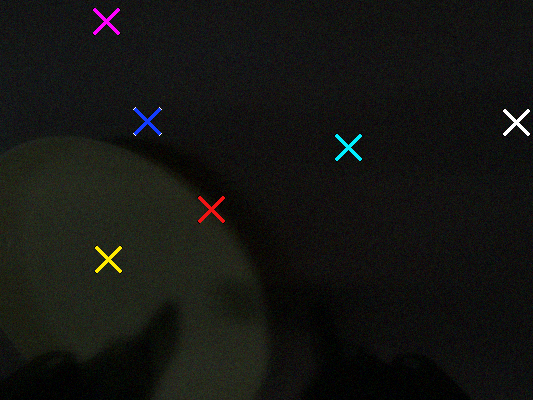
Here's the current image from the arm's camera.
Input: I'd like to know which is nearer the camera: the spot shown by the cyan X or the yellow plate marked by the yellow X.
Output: The spot shown by the cyan X is closer to the camera.
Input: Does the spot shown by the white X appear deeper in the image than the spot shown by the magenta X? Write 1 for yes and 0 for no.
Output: 0
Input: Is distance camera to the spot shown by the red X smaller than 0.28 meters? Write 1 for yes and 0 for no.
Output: 1
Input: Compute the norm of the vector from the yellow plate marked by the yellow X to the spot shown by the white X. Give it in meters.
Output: Approximately 0.200 meters.
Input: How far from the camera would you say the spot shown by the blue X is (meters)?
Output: 0.150 meters.
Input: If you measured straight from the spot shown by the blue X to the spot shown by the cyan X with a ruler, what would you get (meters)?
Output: It comes to 0.092 meters.
